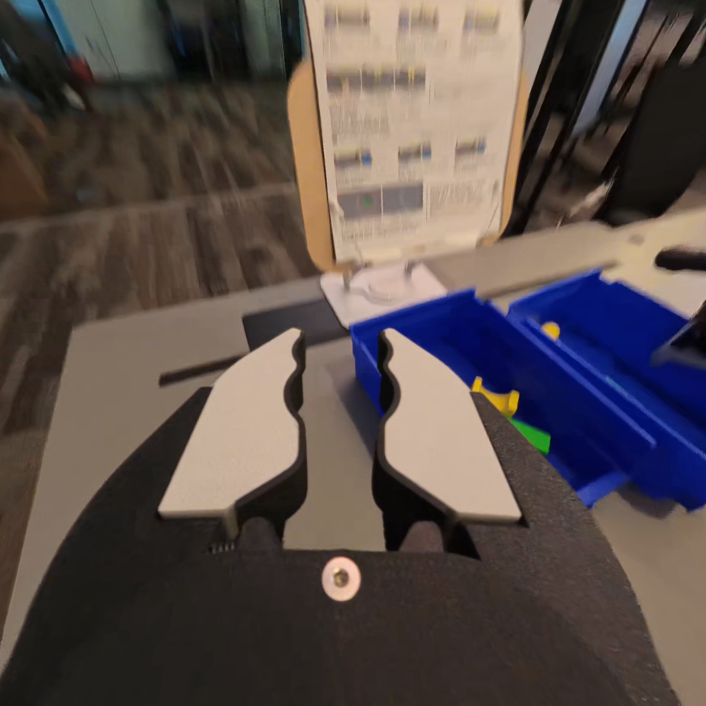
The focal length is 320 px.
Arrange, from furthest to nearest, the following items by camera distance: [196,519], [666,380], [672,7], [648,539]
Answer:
[672,7], [666,380], [648,539], [196,519]

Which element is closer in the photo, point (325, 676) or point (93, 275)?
point (325, 676)

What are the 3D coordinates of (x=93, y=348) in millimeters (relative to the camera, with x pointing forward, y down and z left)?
(506, -8, 417)

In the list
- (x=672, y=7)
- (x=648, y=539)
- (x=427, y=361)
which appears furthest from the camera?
(x=672, y=7)

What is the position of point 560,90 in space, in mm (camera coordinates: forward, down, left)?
(2056, -1647, -1293)

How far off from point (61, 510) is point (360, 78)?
0.591 m

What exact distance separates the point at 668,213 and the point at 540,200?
3.149 ft

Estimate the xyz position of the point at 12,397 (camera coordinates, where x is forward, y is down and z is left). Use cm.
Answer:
(125.5, 17.8, 136.6)

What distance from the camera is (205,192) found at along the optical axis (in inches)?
102.44

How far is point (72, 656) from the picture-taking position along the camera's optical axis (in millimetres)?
41

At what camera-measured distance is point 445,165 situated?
17.69 inches

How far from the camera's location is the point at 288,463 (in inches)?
2.81

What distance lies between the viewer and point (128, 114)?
13.216ft

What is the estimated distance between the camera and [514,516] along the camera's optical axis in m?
0.064

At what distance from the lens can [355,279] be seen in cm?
65.0

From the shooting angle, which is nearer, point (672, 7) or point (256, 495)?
point (256, 495)

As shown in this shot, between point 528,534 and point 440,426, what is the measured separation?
0.095ft

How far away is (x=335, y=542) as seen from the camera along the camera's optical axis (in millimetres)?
346

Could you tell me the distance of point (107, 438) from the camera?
408mm

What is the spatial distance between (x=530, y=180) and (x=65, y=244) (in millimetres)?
3645

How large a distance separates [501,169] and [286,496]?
56.6 cm

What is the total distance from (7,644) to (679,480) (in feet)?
2.218

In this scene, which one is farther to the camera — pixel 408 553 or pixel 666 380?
pixel 666 380
